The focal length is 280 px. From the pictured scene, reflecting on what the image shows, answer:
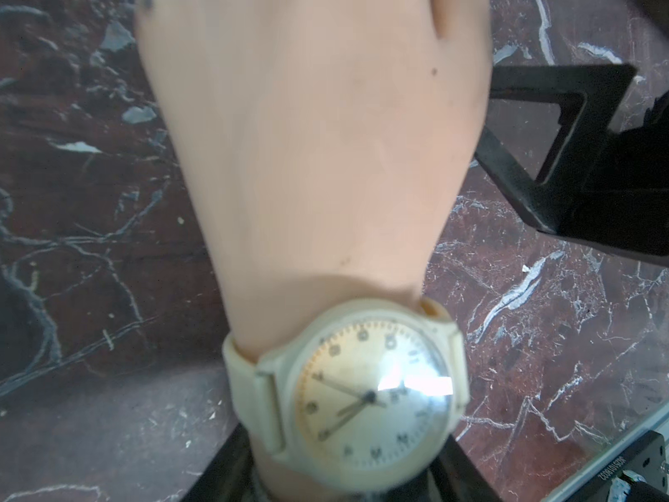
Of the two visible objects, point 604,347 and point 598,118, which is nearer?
point 598,118

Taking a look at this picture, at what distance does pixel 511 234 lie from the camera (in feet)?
0.758

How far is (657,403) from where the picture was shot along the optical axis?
1.112 feet

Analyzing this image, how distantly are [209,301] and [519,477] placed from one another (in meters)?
0.291

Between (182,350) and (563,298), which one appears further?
(563,298)

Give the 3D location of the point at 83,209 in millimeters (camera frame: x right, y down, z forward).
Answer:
(-109, -17, 124)

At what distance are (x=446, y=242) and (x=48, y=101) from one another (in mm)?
225

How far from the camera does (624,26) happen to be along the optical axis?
0.296 meters

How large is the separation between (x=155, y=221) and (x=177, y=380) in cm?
7.3

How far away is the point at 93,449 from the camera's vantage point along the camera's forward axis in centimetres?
12.6

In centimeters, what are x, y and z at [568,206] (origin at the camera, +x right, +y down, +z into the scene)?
(10.3, -1.8, 12.2)

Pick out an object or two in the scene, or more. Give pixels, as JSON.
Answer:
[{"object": "watch", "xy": [368, 394]}]

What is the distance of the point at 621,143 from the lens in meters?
0.117

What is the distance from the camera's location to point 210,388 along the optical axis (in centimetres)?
14.4

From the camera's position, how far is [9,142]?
115 millimetres

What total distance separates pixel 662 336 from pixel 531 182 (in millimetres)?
408

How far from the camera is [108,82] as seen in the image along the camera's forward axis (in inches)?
4.98

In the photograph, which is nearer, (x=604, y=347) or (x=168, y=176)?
(x=168, y=176)
